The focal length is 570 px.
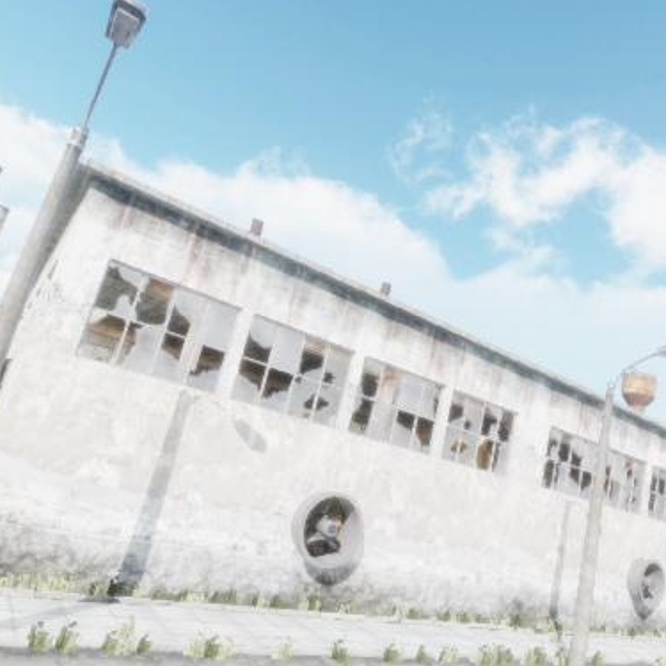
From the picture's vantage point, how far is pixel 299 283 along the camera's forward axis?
17837 mm

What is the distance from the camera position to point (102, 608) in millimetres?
13209

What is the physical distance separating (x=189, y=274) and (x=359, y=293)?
18.4 ft

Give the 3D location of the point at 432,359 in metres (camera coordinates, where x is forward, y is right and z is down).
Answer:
(20.33, 3.65, 1.01)

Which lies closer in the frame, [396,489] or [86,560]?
[86,560]

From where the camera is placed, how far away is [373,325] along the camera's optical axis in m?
19.1

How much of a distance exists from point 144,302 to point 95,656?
66.5ft

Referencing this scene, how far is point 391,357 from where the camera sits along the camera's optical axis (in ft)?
63.6

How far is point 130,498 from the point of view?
14.8m

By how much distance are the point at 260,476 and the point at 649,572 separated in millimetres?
21290

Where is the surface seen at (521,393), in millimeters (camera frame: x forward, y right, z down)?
(22591, 7730, 2514)

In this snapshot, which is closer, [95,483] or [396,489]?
[95,483]

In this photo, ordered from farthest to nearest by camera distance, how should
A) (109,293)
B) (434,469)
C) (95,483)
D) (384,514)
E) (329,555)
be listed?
(109,293) > (434,469) > (384,514) > (329,555) > (95,483)

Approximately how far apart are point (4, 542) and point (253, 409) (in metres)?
6.57

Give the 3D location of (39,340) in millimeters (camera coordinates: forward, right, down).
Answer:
(14141, -6907, 208)

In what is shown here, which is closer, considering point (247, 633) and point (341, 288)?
point (247, 633)

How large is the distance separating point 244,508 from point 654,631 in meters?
21.9

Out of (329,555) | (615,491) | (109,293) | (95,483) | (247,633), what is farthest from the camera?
(615,491)

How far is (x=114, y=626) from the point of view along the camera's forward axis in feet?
39.5

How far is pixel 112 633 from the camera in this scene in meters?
10.7

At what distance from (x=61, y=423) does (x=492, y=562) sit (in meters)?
15.7

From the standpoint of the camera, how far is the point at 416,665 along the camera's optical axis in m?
13.7

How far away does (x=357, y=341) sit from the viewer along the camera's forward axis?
61.5 feet
